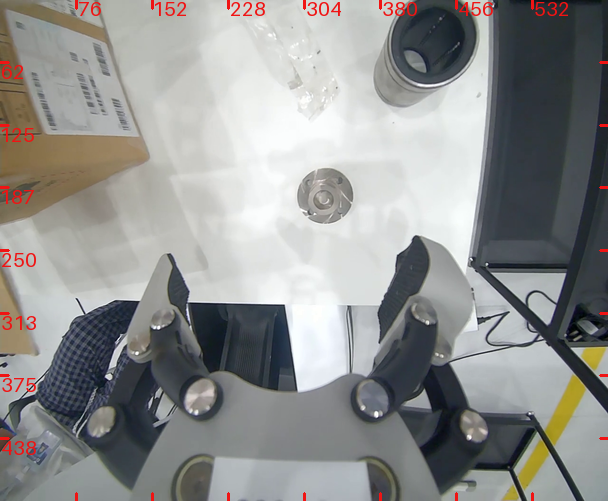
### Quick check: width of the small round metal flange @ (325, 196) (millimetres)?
58

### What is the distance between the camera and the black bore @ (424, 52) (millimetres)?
167

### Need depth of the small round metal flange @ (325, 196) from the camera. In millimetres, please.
234

